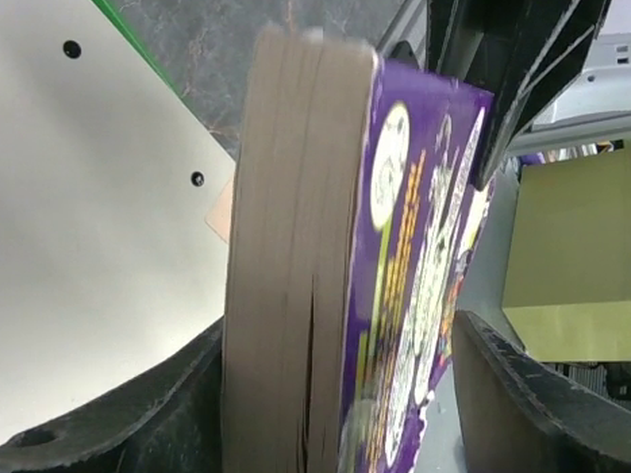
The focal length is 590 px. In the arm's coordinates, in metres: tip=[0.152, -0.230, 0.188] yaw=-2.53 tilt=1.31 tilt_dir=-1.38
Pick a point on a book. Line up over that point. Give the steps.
Book: pixel (360, 207)
Going straight down, the gripper lands at: (15, 335)
Error right in the image ~ -0.047 m (measured in the arm's xy plane; from this camera angle, the point appears right of the landing spot)
Error up in the image ~ 0.013 m
Image right, in the arm's axes = (cos(yaw), sin(yaw)) = (cos(-2.53), sin(-2.53)) = (-0.819, -0.574)
Image up, in the arm's axes = (-sin(yaw), cos(yaw)) = (0.574, -0.819)
Move = error right * image right + error up * image up = -0.047 * (-0.819, -0.574) + 0.013 * (0.574, -0.819) = (0.046, 0.016) m
Target = tip + move = (0.152, -0.230) + (0.046, 0.016) = (0.198, -0.214) m
Distance to move = sqrt(0.046**2 + 0.016**2) = 0.049 m
Lined up before moving (within 0.02 m)? 0.049 >= 0.02, so no
